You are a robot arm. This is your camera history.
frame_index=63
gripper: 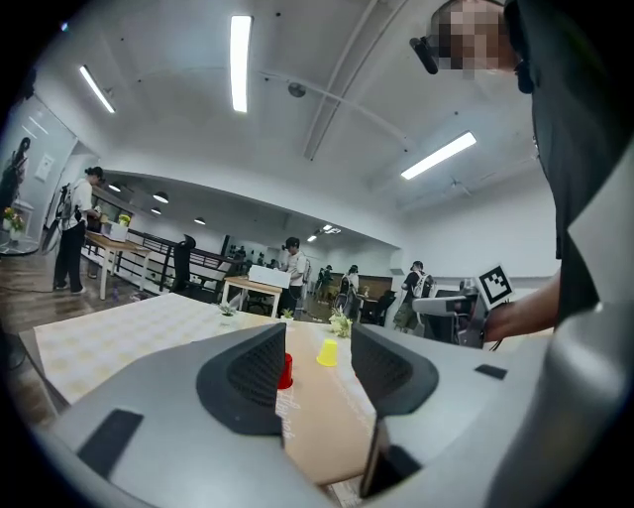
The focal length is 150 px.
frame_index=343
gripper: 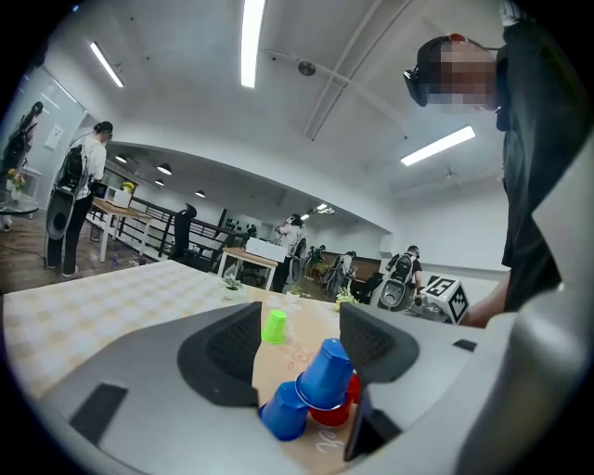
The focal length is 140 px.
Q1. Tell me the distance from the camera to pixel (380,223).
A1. 3.14 m

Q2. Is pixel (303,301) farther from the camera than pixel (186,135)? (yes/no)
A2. no

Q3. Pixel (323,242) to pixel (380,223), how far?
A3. 2.78 m

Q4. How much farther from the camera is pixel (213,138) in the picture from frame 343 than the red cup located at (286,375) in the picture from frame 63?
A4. 1.92 m

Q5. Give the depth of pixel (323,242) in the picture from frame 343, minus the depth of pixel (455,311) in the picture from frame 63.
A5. 5.48 m

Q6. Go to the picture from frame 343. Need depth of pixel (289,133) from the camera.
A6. 2.63 m

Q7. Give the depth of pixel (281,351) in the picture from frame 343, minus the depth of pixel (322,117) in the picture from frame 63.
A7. -1.63 m

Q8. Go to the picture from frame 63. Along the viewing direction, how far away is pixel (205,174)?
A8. 2.23 m

